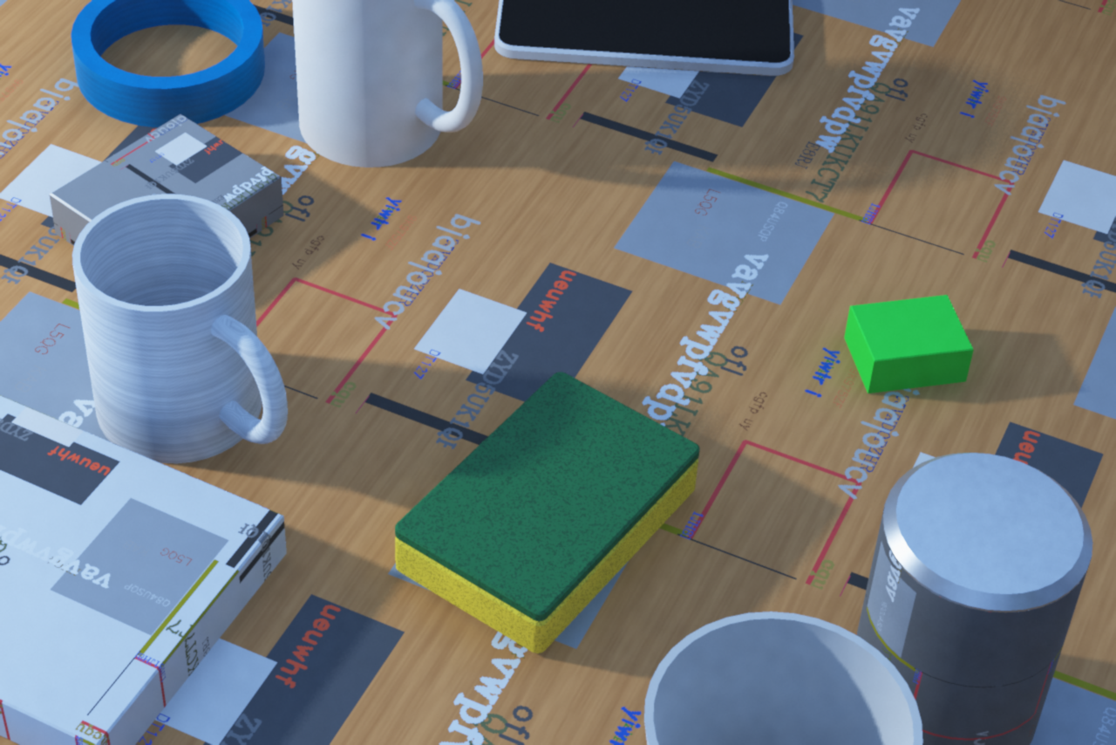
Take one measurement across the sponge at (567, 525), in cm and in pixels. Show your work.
Real size ≈ 7.8 cm
Endpoints: (480, 444), (617, 572)
Apparent size = sqrt((617 - 480)^2 + (572 - 444)^2) = 187 px
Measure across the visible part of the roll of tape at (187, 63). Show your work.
Real size ≈ 9.3 cm
Endpoints: (75, 63), (264, 63)
Apparent size = 264 - 75 = 189 px
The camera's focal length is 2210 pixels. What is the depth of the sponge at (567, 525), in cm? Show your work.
Depth = focal length * real size / apparent size = 2210 * 7.8 / 187 = 92.2 cm
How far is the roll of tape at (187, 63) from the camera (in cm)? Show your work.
Depth = focal length * real size / apparent size = 2210 * 9.3 / 189 = 108.7 cm
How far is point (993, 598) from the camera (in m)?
0.757
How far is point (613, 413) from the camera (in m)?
0.926
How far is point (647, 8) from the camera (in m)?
1.163
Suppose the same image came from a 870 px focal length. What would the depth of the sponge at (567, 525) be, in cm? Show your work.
Depth = focal length * real size / apparent size = 870 * 7.8 / 187 = 36.3 cm
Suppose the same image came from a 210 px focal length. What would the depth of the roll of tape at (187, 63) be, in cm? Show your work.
Depth = focal length * real size / apparent size = 210 * 9.3 / 189 = 10.3 cm
